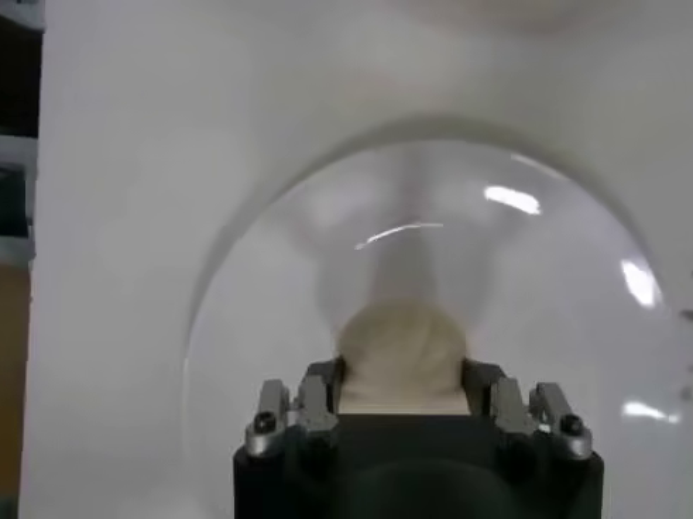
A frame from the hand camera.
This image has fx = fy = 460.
Query: How far from the camera would you say point (666, 398) is, in inches? Just the number.
Result: 11.6
Query: Using depth, how far is point (170, 281) from point (330, 21), in inches? Just the number.
Result: 7.7
Query: How far does point (170, 281) lie from the point of view of this shot, in inches? Just the number.
Result: 12.0
Query: Guess how far point (398, 75) is from the lens. In inches, please. Just the number.
Result: 11.8
Query: Point (638, 342) — depth, in inches? Just the number.
Result: 11.6
Query: So how far away from us is point (664, 193) in this picture, in inches? Just the number.
Result: 11.9
